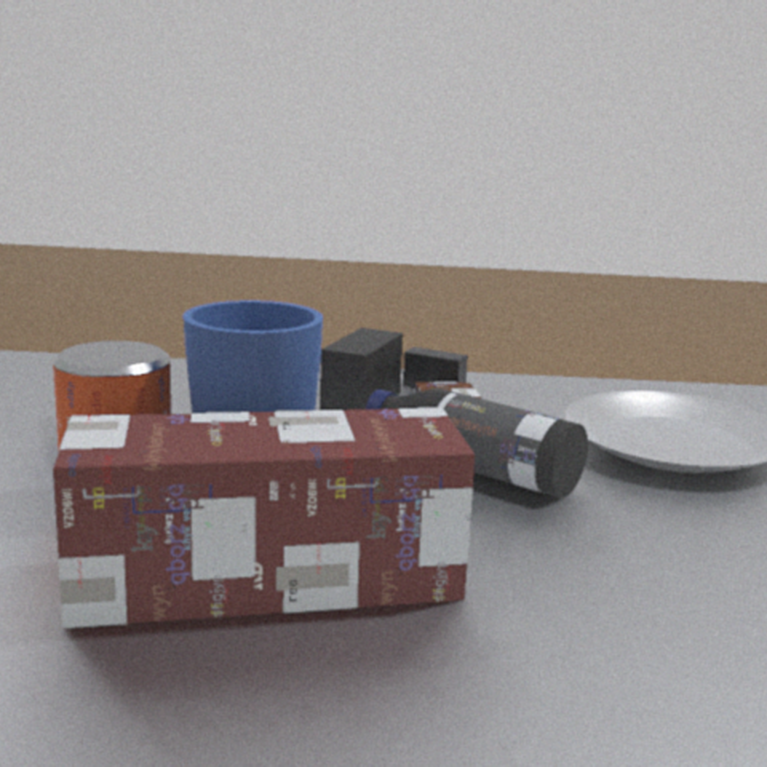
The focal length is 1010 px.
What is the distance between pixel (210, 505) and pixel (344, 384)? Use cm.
35.5 cm.
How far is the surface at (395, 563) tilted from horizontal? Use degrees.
90°.
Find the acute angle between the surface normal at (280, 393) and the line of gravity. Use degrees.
86°.
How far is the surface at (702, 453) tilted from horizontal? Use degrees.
0°.
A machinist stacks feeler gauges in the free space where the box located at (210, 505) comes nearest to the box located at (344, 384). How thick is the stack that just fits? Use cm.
24.1 cm.
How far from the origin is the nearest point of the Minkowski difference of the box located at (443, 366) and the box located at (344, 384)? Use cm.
2.4 cm.
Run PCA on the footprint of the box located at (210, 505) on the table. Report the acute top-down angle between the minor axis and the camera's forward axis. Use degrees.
10°.
